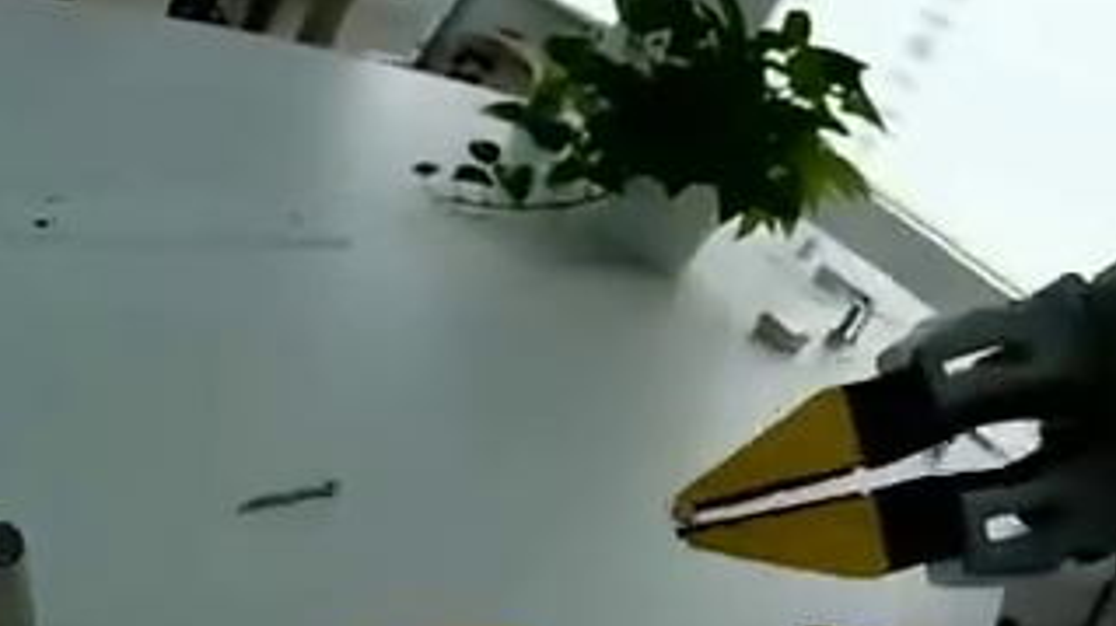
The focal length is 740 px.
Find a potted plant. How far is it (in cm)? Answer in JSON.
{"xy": [694, 124], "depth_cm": 81.3}
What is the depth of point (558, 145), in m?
0.771
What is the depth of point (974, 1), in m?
2.251
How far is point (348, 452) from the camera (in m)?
0.359
